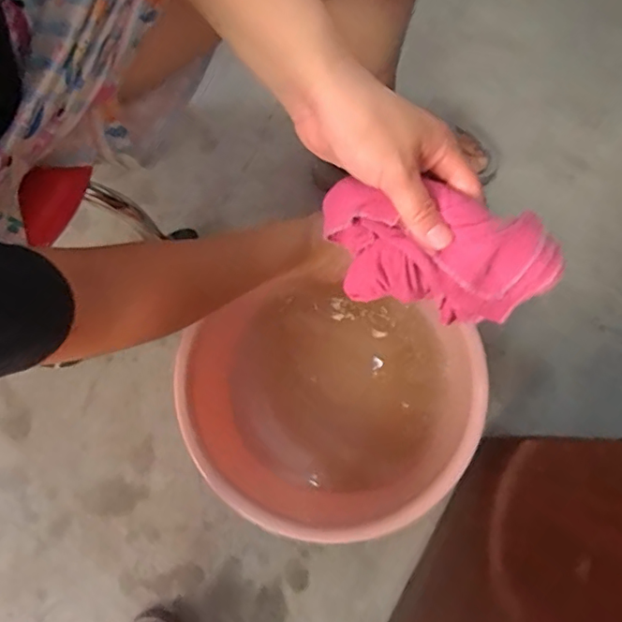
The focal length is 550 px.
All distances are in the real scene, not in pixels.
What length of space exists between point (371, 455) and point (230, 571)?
24.3 cm

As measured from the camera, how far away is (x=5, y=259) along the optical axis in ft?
1.070

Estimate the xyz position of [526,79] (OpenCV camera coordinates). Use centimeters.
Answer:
(34.1, -36.6, 86.4)

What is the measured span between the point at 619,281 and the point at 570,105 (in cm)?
28.6

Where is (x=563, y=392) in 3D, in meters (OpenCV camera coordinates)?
(0.347, 0.111, 0.752)

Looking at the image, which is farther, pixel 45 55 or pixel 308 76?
pixel 45 55

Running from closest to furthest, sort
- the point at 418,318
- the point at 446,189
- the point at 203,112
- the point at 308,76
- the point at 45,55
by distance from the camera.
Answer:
the point at 308,76 < the point at 446,189 < the point at 45,55 < the point at 418,318 < the point at 203,112

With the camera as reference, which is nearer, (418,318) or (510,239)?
(510,239)

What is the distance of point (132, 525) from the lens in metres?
0.747

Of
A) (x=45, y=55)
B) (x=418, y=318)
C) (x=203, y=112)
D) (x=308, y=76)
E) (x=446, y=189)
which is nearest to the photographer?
(x=308, y=76)

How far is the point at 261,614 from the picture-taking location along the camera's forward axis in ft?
2.365

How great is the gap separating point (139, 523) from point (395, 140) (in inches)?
25.63

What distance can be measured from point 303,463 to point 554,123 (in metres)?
0.638

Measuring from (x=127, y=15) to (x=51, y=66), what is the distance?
0.227 feet

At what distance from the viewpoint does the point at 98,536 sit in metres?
0.747

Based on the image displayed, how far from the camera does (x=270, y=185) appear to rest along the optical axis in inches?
34.19

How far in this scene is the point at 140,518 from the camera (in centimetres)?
74.9

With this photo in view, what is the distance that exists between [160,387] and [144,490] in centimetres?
14.2

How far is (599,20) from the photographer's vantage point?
0.897m

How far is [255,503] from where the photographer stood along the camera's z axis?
61.2cm

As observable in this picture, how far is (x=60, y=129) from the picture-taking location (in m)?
0.434

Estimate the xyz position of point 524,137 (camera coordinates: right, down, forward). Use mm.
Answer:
(330, -269, 849)
